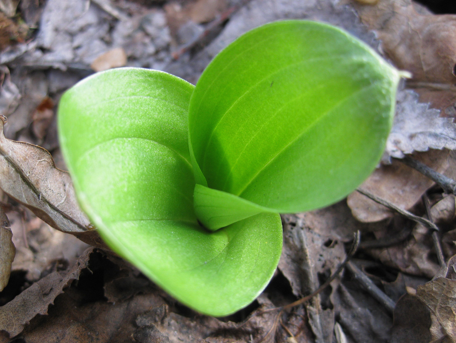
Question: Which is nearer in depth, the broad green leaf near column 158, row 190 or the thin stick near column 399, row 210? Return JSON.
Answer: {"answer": "broad green leaf"}

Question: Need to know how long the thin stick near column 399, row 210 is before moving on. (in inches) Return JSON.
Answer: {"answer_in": 1.0}

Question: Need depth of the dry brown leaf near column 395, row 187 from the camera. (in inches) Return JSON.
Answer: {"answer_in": 4.7}

